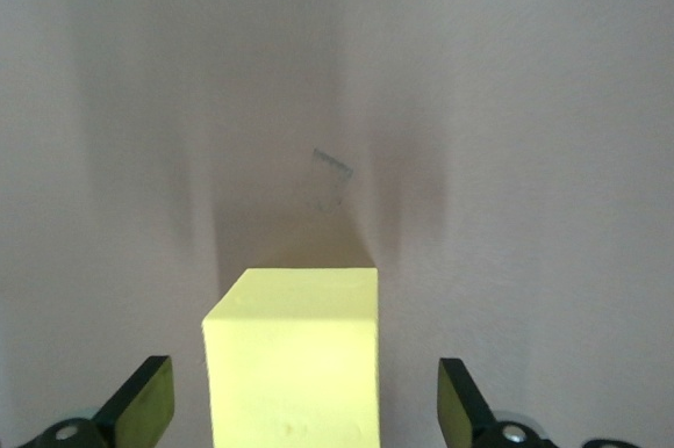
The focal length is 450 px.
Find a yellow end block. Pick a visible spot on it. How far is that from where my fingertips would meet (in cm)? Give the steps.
Where the fingertips would meet: pixel (305, 383), depth ≈ 16.4 cm
Yellow end block: pixel (293, 370), depth ≈ 15.0 cm
Ahead = object depth - fingertip depth = 15.0 - 16.4 = -1.4 cm
Right of the fingertips ≈ -0.3 cm
Down from the fingertips ≈ -1.0 cm
Distance = √(ahead² + right² + down²) = √((-1.4)² + (-0.3)² + (-1.0)²) = 1.7 cm
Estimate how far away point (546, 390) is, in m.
0.212
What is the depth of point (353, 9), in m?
0.187
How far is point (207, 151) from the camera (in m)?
0.205
